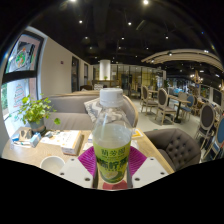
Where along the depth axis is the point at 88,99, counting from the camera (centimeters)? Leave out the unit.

143

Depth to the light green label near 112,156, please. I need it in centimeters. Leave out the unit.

10

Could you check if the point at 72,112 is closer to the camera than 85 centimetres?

Nope.

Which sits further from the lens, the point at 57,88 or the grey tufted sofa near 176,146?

point at 57,88

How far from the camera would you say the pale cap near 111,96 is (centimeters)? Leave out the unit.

9

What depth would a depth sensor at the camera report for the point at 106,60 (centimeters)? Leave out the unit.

453

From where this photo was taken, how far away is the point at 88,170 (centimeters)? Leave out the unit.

7

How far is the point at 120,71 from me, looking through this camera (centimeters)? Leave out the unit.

571

